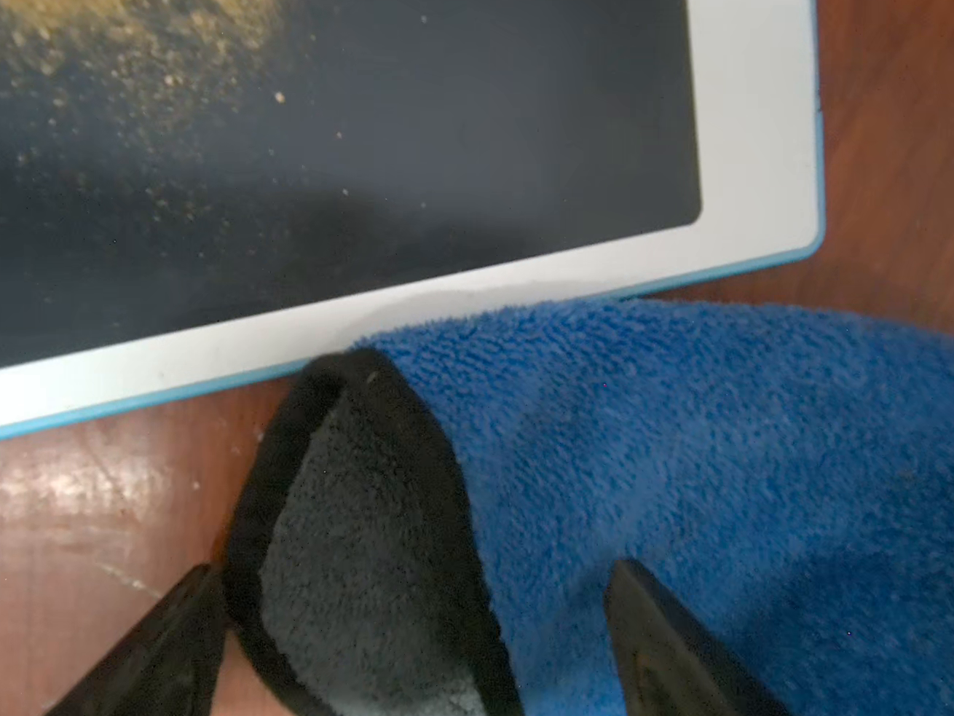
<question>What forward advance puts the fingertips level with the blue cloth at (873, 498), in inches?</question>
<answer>0.5 in</answer>
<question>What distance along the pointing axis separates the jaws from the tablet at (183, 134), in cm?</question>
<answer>2.3 cm</answer>
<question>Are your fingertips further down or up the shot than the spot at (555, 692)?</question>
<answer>Up</answer>
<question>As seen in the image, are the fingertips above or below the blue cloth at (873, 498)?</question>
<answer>Below</answer>
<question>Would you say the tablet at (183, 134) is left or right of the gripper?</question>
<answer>Left</answer>
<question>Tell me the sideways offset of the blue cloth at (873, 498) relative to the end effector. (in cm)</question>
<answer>9.0 cm right</answer>
